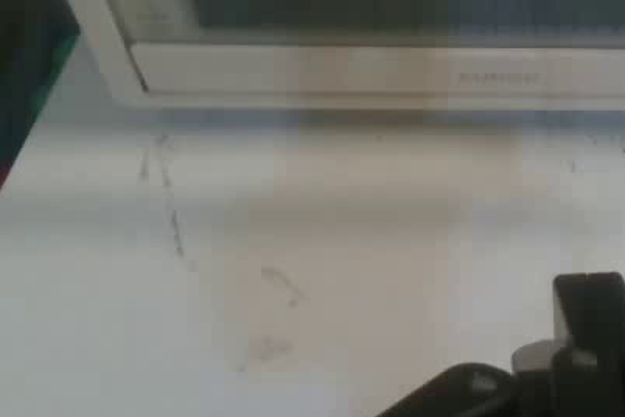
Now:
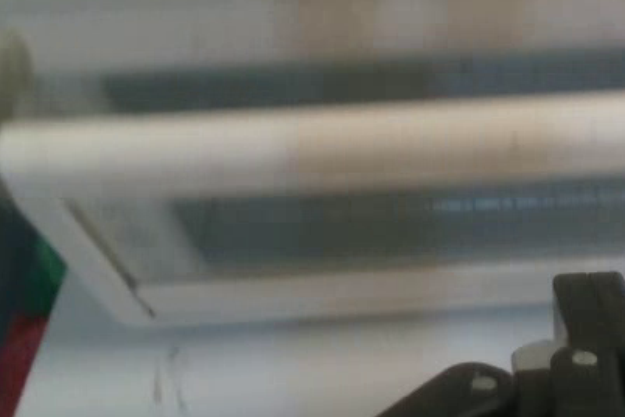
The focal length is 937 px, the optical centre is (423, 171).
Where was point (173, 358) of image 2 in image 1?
[162, 144]
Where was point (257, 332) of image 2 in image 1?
[243, 127]
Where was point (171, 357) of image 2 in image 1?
[161, 142]
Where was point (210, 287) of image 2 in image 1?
[203, 52]
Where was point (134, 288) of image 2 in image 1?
[130, 46]
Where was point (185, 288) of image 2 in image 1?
[179, 52]
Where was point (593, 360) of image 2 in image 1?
on the gripper
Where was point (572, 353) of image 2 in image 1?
on the gripper
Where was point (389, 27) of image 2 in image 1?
out of view
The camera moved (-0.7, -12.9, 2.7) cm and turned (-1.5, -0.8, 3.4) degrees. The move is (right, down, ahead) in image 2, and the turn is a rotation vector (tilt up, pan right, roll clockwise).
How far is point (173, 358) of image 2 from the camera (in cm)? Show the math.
In image 1: (162, 144)
Lens distortion: small
Corrected for the turn = (162, 144) rotated by (1.5, 0.8, -3.4) degrees = (174, 135)
Disparity in y = 135 - 358 = -223 px
Pixels from centre = 135 - 171 = -36 px
Depth = (focal length * move down - pixels from centre * move ahead) / disparity = (937 * (-12.9) - (-36) * 2.7) / (-223) = (-12087.3 - (-97.2)) / (-223) = -11990.1 / (-223) = 53.8 cm
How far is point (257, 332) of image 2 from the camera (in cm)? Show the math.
In image 1: (243, 127)
Lens distortion: small
Corrected for the turn = (243, 127) rotated by (1.5, 0.8, -3.4) degrees = (253, 113)
Disparity in y = 113 - 332 = -219 px
Pixels from centre = 113 - 171 = -58 px
Depth = (focal length * move down - pixels from centre * move ahead) / disparity = (937 * (-12.9) - (-58) * 2.7) / (-219) = (-12087.3 - (-156.6)) / (-219) = -11930.7 / (-219) = 54.5 cm
